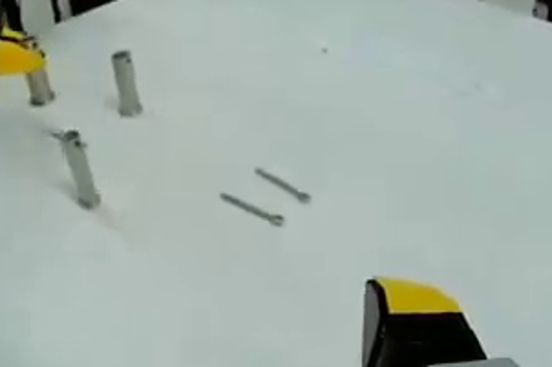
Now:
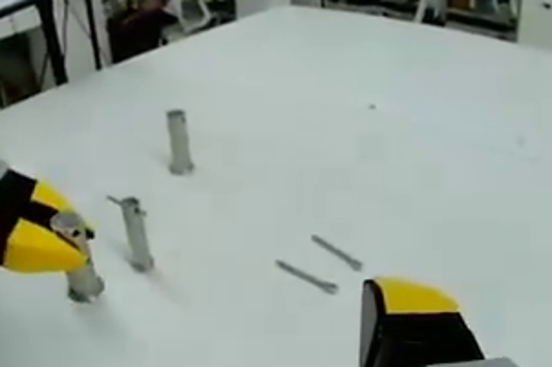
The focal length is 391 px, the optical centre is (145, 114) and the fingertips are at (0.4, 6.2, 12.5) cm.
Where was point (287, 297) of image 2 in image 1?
[232, 229]
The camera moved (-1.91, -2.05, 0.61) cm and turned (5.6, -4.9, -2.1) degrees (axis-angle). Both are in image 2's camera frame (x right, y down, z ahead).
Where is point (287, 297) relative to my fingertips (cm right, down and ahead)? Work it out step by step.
Match in image 1: (232, 229)
Lens distortion: too large to triangulate
Estimated depth ≈ 23.3 cm
Right of the camera ≈ 9.7 cm
Down from the camera ≈ 12.4 cm
Offset = (right, down, depth) - fingertips = (9.7, 12.4, 23.3) - (0.4, 6.2, 12.5) = (9.3, 6.2, 10.8) cm
Would the fingertips close on that exact spot? no
